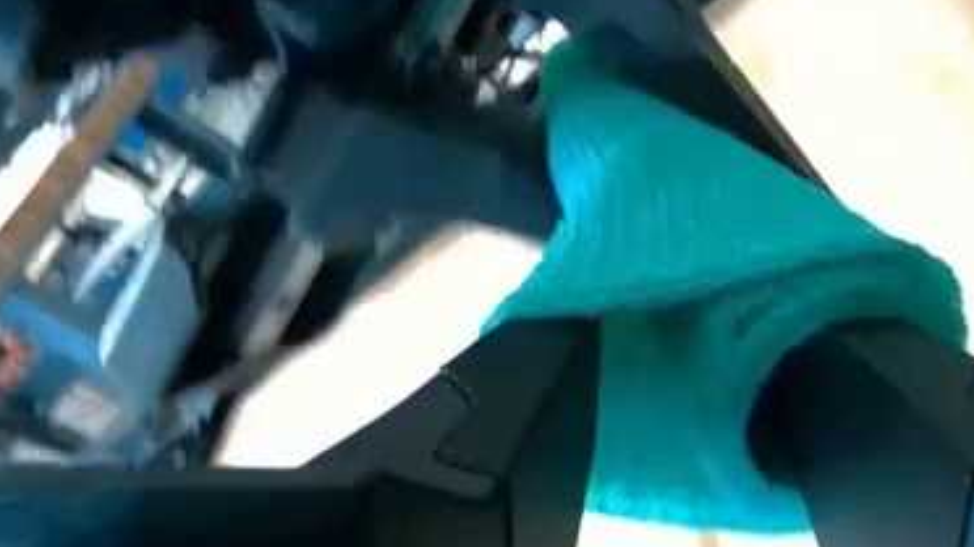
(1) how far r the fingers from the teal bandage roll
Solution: 2 centimeters.
